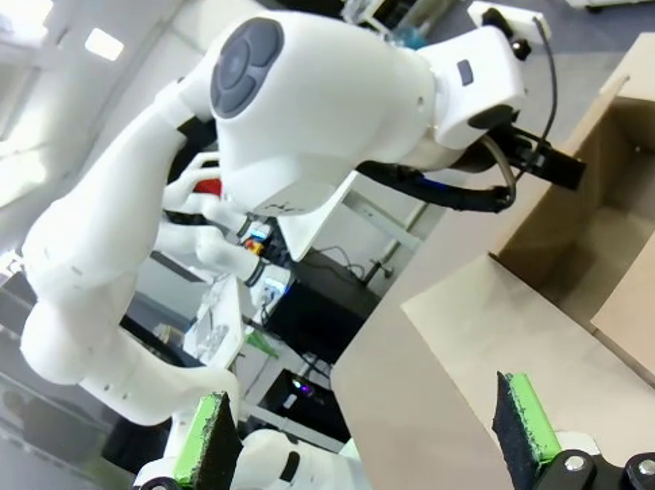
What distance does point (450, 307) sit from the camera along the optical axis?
520 mm

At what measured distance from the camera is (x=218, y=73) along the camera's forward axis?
296mm

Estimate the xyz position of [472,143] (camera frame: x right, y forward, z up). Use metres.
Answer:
(0.110, 0.360, 0.079)

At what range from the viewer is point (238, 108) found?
279 millimetres

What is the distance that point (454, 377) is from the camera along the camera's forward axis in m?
0.44

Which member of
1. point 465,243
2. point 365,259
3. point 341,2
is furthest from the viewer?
point 341,2

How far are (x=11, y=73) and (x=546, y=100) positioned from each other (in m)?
2.89

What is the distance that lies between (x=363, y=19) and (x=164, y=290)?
142.08 inches

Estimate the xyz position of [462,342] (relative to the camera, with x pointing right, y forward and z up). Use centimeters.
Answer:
(13.5, 47.1, -9.6)

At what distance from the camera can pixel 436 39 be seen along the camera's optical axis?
13.617 ft

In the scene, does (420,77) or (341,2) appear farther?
(341,2)

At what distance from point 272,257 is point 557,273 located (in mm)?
1621

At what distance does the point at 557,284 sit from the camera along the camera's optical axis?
0.57 metres

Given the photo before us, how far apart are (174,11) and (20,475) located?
4.63 m

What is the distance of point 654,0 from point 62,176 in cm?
512.0

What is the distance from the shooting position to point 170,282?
5.39m

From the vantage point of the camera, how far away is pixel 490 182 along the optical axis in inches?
32.94

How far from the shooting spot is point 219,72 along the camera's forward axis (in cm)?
29.4

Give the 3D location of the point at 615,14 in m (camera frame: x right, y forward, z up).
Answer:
(1.529, 2.128, 1.284)

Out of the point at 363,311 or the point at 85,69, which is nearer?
the point at 363,311

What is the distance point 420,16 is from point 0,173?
4.36 meters

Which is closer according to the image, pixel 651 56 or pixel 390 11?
pixel 651 56

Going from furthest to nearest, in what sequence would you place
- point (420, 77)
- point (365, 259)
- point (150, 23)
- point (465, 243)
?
point (150, 23), point (365, 259), point (465, 243), point (420, 77)
